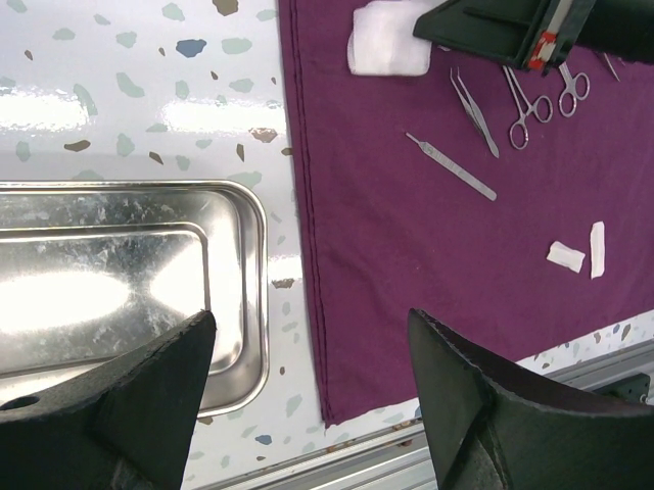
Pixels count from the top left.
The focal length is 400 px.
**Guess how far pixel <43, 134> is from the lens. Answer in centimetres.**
23.7 cm.

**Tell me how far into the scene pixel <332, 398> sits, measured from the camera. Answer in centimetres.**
35.5 cm, roughly.

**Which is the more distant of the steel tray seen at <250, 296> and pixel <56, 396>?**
The steel tray seen at <250, 296> is farther.

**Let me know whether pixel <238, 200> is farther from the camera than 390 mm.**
no

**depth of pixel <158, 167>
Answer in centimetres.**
Close to 26.7 cm.

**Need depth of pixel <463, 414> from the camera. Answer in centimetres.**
8.9 cm, roughly.

